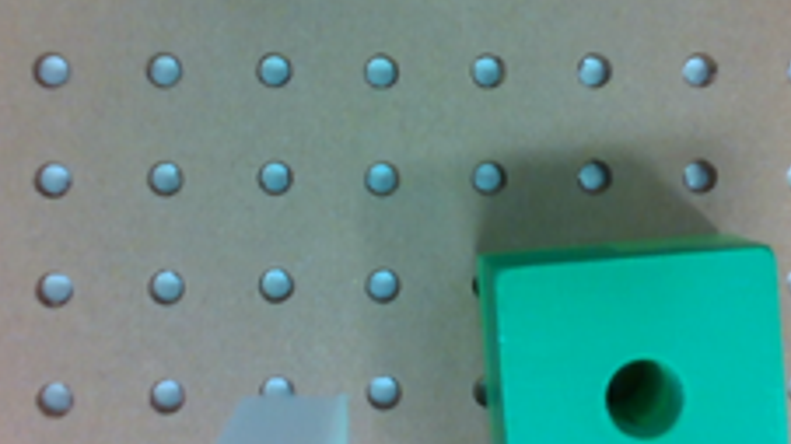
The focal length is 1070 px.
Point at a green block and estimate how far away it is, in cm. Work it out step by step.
Position in the image: (638, 407)
Edges: (488, 405), (780, 379)
Span in the image = sqrt((780 - 488)^2 + (405 - 379)^2) = 293 px
True span ≈ 6.1 cm
Distance from the camera = focal length * true span / span in the image = 1070 * 6.1 / 293 = 22.3 cm
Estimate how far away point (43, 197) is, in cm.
24.3
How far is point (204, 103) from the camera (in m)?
0.244
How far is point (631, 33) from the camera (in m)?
0.250
